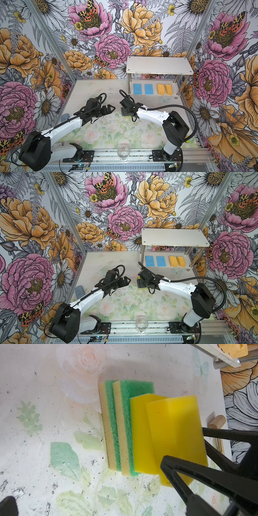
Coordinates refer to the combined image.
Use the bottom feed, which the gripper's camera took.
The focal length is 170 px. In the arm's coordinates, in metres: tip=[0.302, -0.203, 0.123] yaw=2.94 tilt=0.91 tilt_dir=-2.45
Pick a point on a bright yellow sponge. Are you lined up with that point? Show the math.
Bright yellow sponge: at (140, 432)
Where the gripper would land if lowered straight down: (32, 478)
Error right in the image ≈ 0.103 m
Error up in the image ≈ 0.045 m
Image right, in the arm's axes = (cos(yaw), sin(yaw)) = (cos(2.94), sin(2.94)) = (-0.980, 0.200)
Image up, in the arm's axes = (-sin(yaw), cos(yaw)) = (-0.200, -0.980)
Move = error right × image right + error up × image up = 0.103 × (-0.980, 0.200) + 0.045 × (-0.200, -0.980) = (-0.110, -0.024) m
Goal = tip + move = (0.302, -0.203) + (-0.110, -0.024) = (0.192, -0.227) m
Distance to move = √((-0.110)² + (-0.024)²) = 0.113 m
Lined up (within 0.02 m)? 0.113 ≥ 0.02, so no
